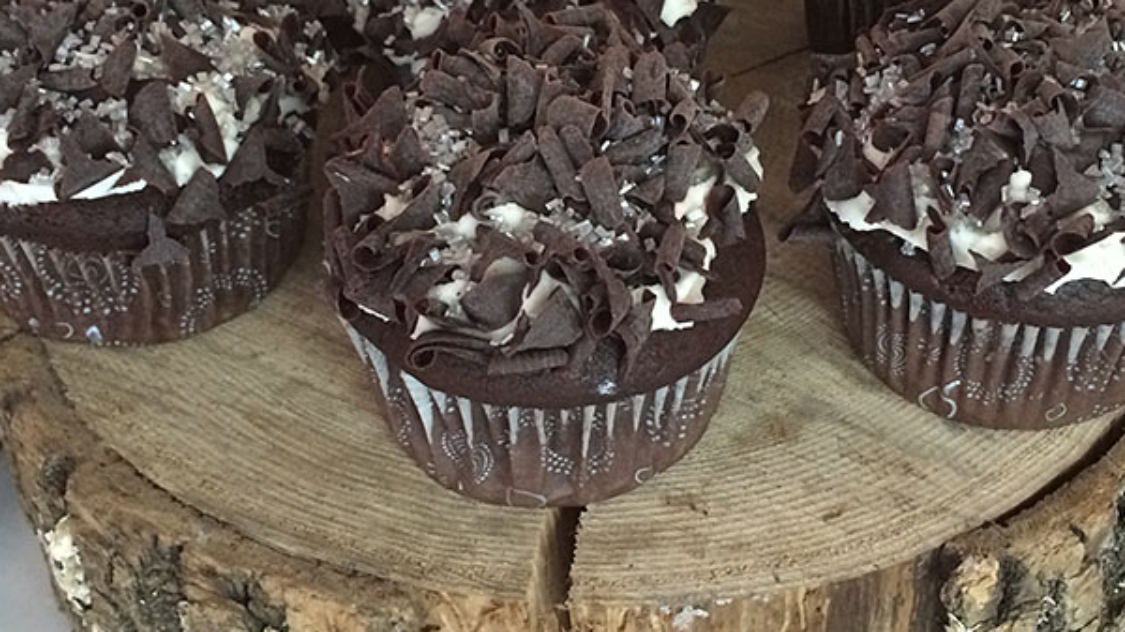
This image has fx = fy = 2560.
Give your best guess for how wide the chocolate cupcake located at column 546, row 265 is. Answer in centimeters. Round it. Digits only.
7
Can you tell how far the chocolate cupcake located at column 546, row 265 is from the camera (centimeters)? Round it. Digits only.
40
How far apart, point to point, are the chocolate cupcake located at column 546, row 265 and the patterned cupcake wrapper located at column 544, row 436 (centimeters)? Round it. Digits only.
3
